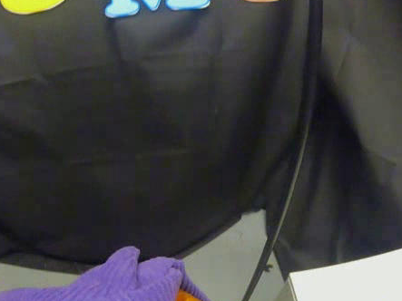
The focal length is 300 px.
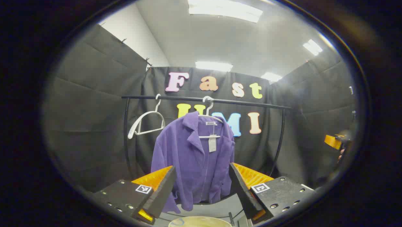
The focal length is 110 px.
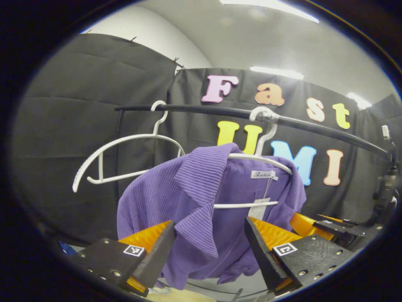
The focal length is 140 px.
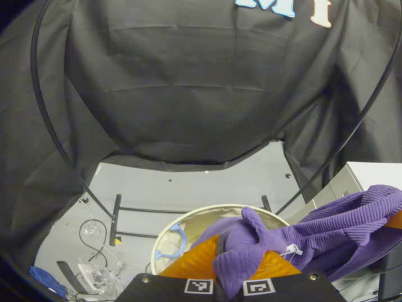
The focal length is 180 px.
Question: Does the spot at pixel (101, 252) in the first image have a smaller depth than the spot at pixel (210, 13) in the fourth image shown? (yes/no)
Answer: No

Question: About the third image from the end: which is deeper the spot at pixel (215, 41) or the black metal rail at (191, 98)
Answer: The spot at pixel (215, 41)

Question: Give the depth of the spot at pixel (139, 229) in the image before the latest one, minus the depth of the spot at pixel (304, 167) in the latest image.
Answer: -96.4 cm

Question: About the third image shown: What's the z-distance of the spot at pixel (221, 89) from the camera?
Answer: 105.1 cm

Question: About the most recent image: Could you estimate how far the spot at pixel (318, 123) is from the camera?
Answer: 108.6 cm

